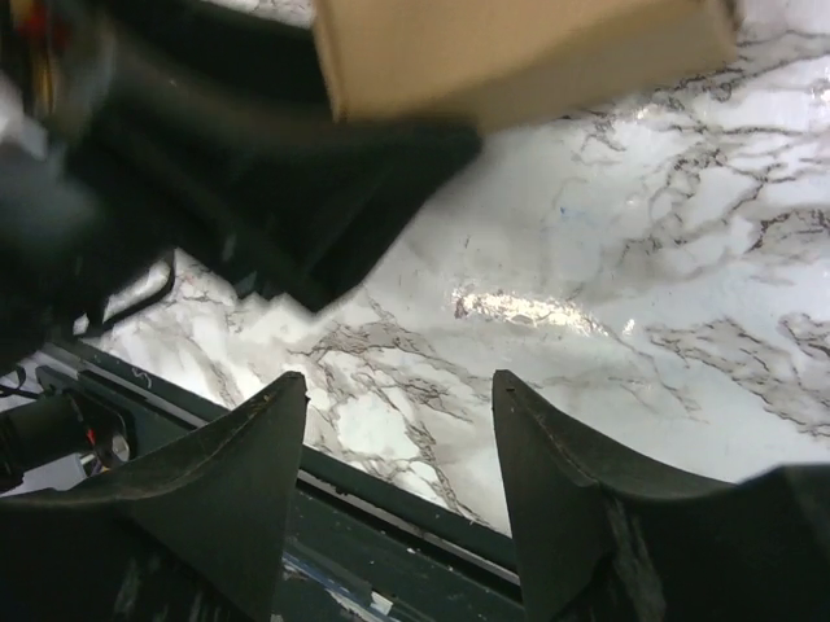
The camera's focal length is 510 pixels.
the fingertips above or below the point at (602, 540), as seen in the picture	Above
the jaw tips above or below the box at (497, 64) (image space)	Below
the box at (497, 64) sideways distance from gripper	Right: 0.03 metres
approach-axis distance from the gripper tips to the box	0.06 metres
